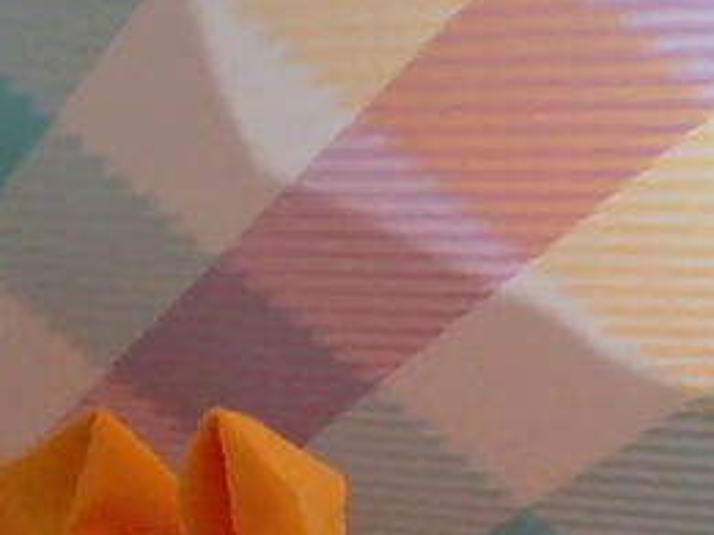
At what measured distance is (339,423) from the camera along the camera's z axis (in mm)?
476

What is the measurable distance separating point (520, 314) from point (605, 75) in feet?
0.33

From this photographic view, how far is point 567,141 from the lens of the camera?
1.294 ft

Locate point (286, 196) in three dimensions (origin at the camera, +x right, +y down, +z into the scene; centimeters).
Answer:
(-2.8, -2.8, 42.3)

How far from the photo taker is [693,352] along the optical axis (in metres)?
0.43

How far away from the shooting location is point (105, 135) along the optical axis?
0.42m

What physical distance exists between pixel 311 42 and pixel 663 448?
0.22 m

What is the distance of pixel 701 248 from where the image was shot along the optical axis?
0.41 m

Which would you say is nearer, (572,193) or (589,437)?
(572,193)

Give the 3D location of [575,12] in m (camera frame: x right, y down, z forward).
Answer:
(0.072, -0.086, 0.371)

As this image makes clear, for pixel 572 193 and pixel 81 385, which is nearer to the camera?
pixel 572 193

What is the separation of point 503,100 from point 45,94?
177mm

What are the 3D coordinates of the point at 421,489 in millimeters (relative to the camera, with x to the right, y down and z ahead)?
(28, 99, 486)

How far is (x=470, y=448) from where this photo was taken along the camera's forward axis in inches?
18.51

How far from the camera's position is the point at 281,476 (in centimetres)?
8.4

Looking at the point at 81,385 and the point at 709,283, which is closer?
the point at 709,283

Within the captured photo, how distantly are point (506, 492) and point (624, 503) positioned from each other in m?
0.05

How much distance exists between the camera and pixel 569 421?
0.46 m

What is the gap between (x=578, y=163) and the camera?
1.306 feet

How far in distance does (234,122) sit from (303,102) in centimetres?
2.8
